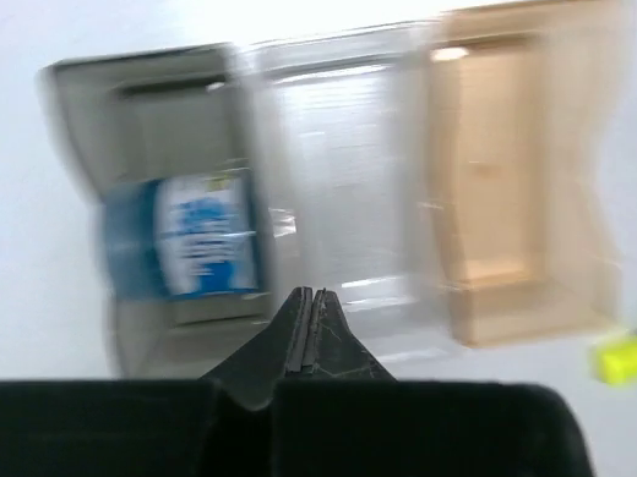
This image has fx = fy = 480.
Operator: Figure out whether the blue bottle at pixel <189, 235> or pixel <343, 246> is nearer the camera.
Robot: In the comparison between pixel <343, 246> and the blue bottle at pixel <189, 235>, the closer to the camera is the blue bottle at pixel <189, 235>.
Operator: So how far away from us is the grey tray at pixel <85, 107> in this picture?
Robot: Seen from the camera, the grey tray at pixel <85, 107> lies at a depth of 0.230 m.
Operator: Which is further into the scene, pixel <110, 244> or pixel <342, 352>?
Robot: For pixel <110, 244> versus pixel <342, 352>, the deeper object is pixel <110, 244>.
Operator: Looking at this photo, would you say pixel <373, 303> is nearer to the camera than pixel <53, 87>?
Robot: no
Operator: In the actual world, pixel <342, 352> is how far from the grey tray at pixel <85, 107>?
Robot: The segment joining pixel <342, 352> and the grey tray at pixel <85, 107> has a length of 0.198 m.
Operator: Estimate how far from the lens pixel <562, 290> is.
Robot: The z-distance from the camera to pixel <562, 290> is 0.309 m.
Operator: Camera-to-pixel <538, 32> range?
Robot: The z-distance from the camera to pixel <538, 32> is 0.270 m.
